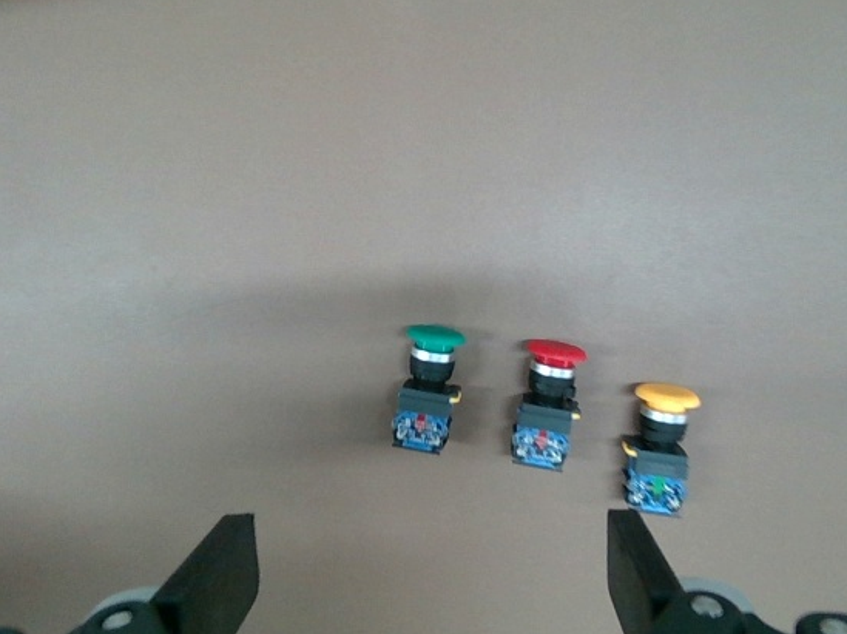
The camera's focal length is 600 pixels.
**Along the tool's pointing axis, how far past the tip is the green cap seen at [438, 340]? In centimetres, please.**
21.1 centimetres

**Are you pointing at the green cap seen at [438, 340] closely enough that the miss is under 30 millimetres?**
Yes

